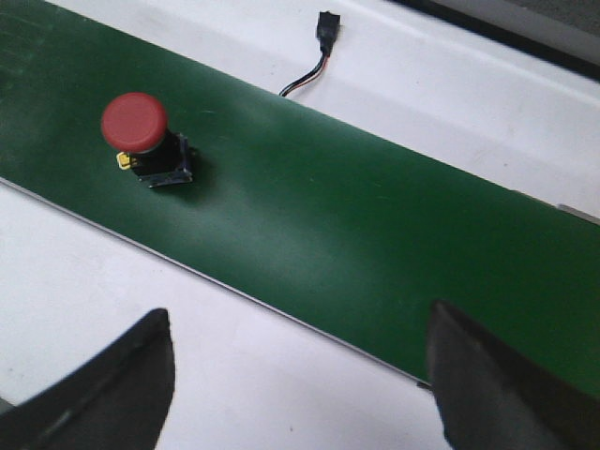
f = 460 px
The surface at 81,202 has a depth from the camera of 13.1 inches.
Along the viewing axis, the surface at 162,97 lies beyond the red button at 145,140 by 3.1 inches.
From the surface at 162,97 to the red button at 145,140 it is 3.6 inches.
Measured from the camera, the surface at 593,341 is 12.0 inches away.
